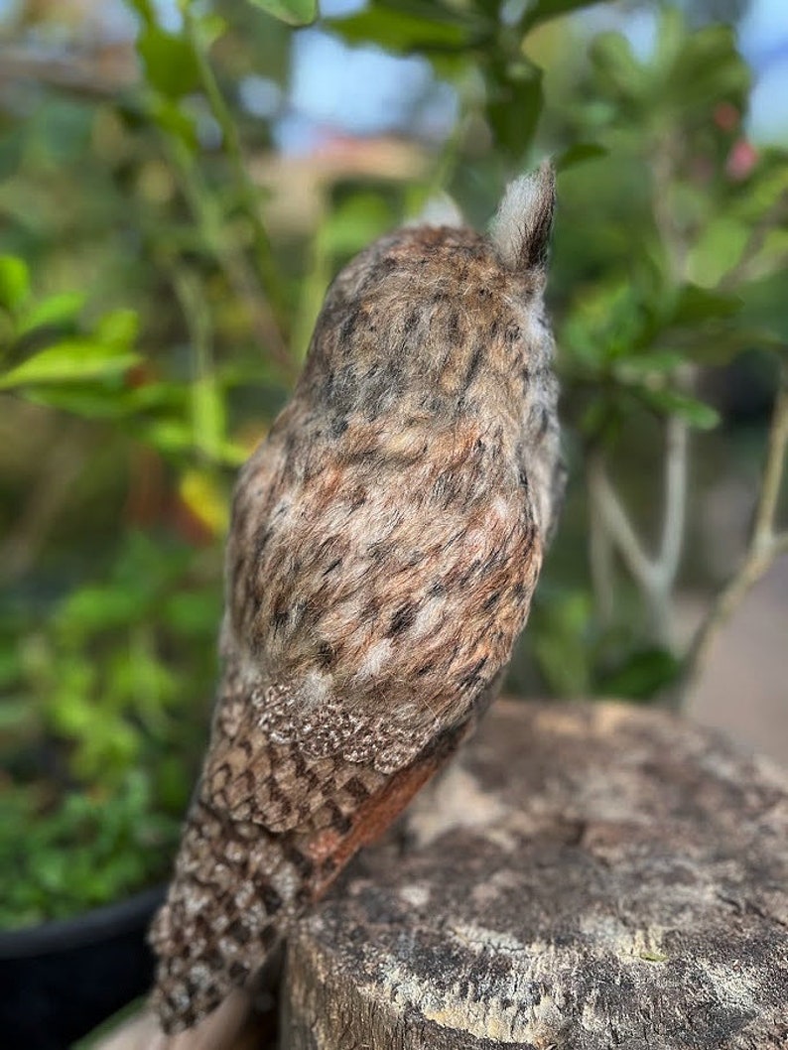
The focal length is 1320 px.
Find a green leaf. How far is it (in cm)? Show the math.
Pixel: (514, 106)
Edge pixels: (513, 163), (516, 60)
Size in the image = √((516 - 513)² + (163 - 60)²) = 103 px
Real size ≈ 3.3 cm
Depth = focal length · real size / size in the image = 1320 · 3.3 / 103 = 42.3 cm
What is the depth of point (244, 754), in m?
0.342
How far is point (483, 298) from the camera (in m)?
0.342
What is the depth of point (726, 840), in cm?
37.8
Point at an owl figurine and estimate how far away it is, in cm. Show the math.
Pixel: (371, 581)
Edge pixels: (182, 1028), (522, 178)
Size in the image = √((522 - 182)² + (1028 - 178)²) = 915 px
Real size ≈ 23.5 cm
Depth = focal length · real size / size in the image = 1320 · 23.5 / 915 = 33.9 cm
